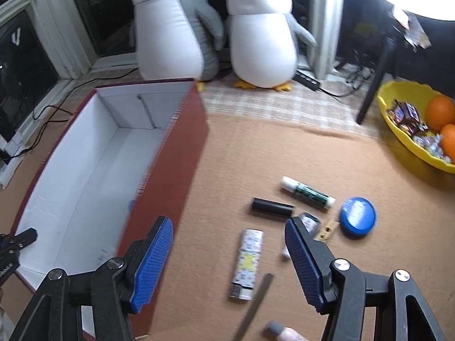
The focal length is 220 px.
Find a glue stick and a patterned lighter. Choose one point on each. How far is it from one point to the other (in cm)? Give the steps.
Glue stick: pixel (307, 196), depth ≈ 25.7 cm
Patterned lighter: pixel (247, 263), depth ≈ 22.2 cm
Gap across the image ≈ 10.3 cm
Depth gap = 25.7 − 22.2 = 3.5 cm
Total distance = √(gap across the image² + depth gap²) = √(10.3² + 3.5²) = 10.9 cm
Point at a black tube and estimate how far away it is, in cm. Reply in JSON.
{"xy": [272, 208], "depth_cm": 25.2}
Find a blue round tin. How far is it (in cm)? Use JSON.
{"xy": [358, 218], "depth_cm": 22.9}
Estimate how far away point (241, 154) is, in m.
0.319
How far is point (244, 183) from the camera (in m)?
0.292
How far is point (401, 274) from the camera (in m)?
0.058
